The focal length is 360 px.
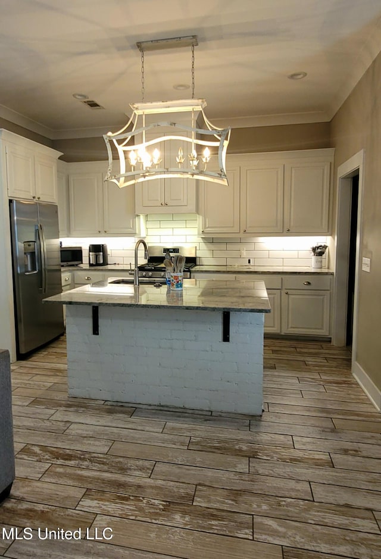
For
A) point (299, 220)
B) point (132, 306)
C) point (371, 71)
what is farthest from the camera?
point (299, 220)

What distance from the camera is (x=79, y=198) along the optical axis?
5.14 metres

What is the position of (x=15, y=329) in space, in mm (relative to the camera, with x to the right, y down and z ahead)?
(-1890, 539, 3844)

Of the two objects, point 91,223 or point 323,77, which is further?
point 91,223

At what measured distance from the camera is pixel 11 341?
12.5 ft

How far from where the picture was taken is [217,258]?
5.15 m

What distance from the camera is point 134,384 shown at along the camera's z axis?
9.37 feet

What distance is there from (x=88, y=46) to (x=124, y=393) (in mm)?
2861

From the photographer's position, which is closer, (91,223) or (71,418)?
(71,418)

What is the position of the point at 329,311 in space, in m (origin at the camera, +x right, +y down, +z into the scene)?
(1.72, 0.39, 4.42)

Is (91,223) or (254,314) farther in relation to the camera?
(91,223)

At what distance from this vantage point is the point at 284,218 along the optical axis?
465cm

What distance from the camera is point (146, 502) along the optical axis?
1815 millimetres

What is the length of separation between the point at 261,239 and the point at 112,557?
4109 mm

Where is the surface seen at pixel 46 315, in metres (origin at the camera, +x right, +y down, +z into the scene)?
(-1.73, 0.43, 4.28)

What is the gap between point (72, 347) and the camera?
2953 millimetres

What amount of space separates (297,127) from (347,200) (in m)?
1.31

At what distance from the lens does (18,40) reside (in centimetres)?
283

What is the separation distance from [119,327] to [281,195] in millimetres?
2892

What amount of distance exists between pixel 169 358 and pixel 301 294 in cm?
234

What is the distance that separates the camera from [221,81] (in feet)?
11.9

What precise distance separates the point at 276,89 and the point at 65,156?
10.6ft

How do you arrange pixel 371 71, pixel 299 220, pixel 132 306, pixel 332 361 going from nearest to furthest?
pixel 132 306
pixel 371 71
pixel 332 361
pixel 299 220
